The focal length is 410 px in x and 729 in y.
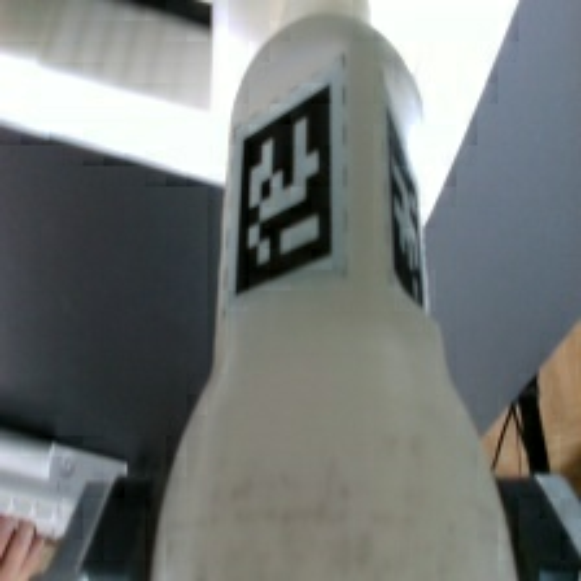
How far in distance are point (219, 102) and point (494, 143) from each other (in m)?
0.139

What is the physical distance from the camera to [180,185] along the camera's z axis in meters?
0.232

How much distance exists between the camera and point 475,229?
240mm

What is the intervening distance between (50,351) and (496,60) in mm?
332

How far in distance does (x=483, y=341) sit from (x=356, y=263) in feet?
0.842

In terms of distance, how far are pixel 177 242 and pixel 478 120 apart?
17.5 cm

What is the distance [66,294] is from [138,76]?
163 millimetres

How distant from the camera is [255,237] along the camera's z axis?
8.4 cm

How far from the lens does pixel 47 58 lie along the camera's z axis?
0.162 m

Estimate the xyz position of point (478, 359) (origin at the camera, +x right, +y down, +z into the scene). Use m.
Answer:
(0.138, 0.031, 0.309)

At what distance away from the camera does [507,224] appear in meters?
0.238

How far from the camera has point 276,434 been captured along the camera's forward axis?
64 millimetres

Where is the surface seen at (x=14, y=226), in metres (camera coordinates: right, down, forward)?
(-0.175, -0.021, 0.256)

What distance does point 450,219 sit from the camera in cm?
23.7

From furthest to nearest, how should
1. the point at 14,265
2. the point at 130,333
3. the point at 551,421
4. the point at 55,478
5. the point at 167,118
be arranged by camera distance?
the point at 551,421, the point at 55,478, the point at 130,333, the point at 14,265, the point at 167,118

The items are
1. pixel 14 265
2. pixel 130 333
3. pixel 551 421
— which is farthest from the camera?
pixel 551 421

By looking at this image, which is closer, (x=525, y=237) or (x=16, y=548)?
(x=525, y=237)

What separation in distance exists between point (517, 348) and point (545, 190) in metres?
0.098

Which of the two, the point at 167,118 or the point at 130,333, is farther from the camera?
the point at 130,333

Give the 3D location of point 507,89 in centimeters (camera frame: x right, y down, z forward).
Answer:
(10.0, -5.2, 19.4)

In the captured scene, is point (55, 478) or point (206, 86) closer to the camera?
point (206, 86)

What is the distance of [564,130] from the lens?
0.204m

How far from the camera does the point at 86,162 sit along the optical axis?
22.6 centimetres
